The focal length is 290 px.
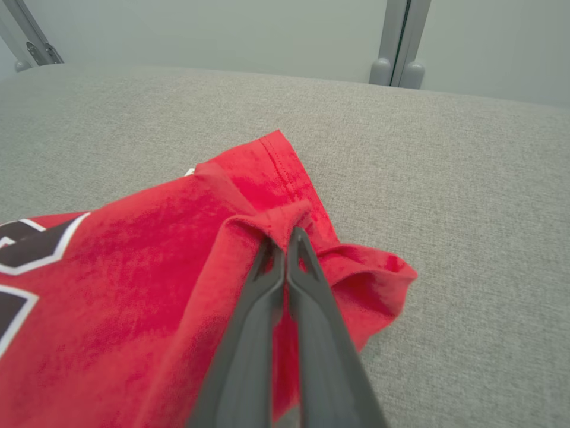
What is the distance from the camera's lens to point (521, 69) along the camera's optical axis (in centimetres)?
54.6

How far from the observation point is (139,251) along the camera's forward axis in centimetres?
12.5

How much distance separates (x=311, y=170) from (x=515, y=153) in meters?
0.169

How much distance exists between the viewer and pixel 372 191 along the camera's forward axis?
8.66 inches

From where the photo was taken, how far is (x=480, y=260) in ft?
0.601

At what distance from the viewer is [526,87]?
0.566 meters

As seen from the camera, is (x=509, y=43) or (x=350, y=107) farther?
(x=509, y=43)

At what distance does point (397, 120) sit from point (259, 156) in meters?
0.143

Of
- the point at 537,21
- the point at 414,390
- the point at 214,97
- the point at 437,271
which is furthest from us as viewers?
the point at 537,21

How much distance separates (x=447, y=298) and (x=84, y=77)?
1.601 feet

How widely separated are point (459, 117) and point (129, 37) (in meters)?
0.824

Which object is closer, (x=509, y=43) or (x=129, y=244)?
(x=129, y=244)

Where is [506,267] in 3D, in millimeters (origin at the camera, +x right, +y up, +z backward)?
(135, -32, -180)

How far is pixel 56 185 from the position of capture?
0.247 meters

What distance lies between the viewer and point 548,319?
161 mm

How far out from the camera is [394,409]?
0.465 ft

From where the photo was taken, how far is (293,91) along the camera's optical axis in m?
0.317

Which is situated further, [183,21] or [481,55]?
[183,21]

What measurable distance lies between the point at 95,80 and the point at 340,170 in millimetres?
356

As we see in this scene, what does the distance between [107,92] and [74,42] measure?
27.06 inches

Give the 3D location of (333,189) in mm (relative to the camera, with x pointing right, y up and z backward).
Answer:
(37, 18, -222)

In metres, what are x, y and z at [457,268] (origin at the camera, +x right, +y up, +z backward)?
(0.105, -0.033, -0.181)

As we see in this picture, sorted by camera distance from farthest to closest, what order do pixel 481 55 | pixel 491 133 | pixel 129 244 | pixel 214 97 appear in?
pixel 481 55 → pixel 214 97 → pixel 491 133 → pixel 129 244
